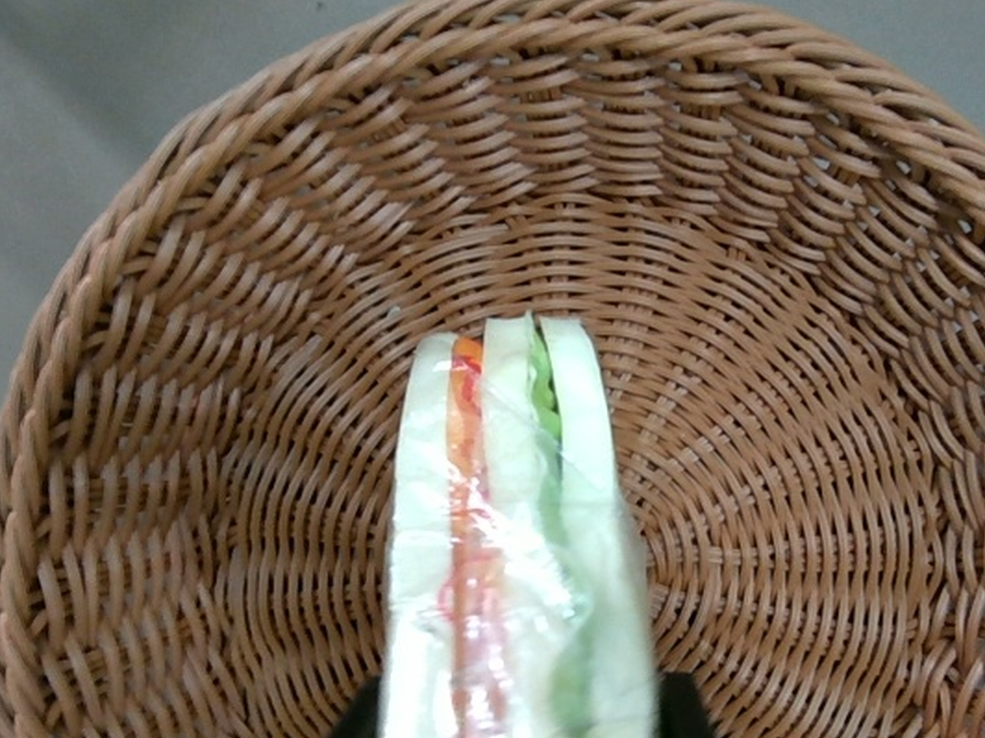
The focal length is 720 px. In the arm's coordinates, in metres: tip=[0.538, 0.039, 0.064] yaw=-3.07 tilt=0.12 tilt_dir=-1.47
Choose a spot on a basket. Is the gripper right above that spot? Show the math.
Basket: pixel (889, 450)
Spot straight below the gripper: (522, 671)
Error right in the image ≈ 0.104 m
Error up in the image ≈ 0.047 m
Image right, in the arm's axes = (cos(yaw), sin(yaw)) = (cos(-3.07), sin(-3.07)) = (-0.997, -0.072)
Image up, in the arm's axes = (-sin(yaw), cos(yaw)) = (0.072, -0.997)
Move = error right × image right + error up × image up = 0.104 × (-0.997, -0.072) + 0.047 × (0.072, -0.997) = (-0.100, -0.054) m
Goal = tip + move = (0.538, 0.039) + (-0.100, -0.054) = (0.438, -0.015) m
Length of the move = √((-0.100)² + (-0.054)²) = 0.114 m
Lined up (within 0.02 m)? 0.114 ≥ 0.02, so no
